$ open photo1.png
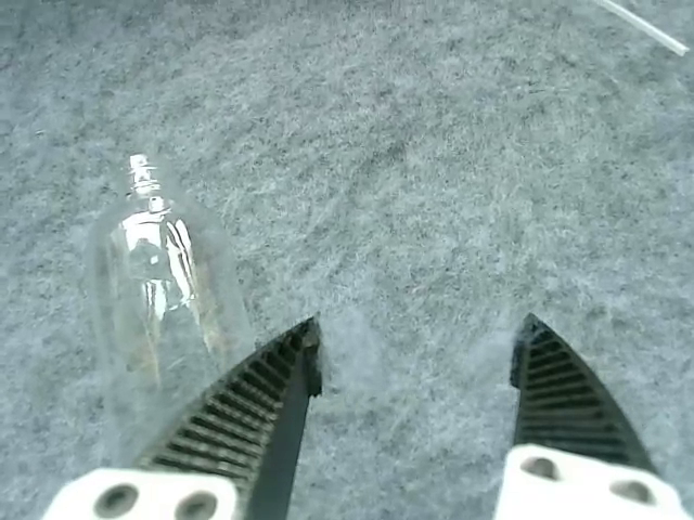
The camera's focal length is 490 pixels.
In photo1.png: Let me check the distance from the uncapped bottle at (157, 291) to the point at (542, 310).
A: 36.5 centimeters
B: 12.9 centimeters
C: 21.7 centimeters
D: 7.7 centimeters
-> B: 12.9 centimeters
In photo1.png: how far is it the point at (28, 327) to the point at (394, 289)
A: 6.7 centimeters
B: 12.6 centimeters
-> B: 12.6 centimeters
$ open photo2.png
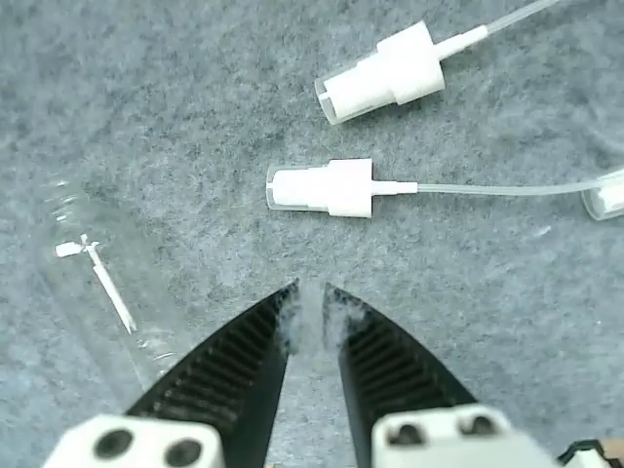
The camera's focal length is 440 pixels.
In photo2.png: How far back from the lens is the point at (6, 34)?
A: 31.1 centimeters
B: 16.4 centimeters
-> B: 16.4 centimeters
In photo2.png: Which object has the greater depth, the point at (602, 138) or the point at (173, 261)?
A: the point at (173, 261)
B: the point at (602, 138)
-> A: the point at (173, 261)
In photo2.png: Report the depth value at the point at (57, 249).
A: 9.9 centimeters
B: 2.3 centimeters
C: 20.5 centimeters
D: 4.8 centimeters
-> C: 20.5 centimeters
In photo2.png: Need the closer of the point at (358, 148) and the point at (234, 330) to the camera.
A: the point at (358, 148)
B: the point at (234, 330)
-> B: the point at (234, 330)
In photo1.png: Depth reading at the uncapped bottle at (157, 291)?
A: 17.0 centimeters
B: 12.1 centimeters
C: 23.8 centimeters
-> A: 17.0 centimeters
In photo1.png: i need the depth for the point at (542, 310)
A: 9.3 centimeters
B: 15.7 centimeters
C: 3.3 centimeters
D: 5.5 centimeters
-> B: 15.7 centimeters
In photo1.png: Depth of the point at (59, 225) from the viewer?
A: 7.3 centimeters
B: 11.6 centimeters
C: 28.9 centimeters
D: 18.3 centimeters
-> D: 18.3 centimeters
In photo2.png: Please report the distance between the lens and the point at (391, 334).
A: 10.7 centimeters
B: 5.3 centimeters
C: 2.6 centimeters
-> A: 10.7 centimeters
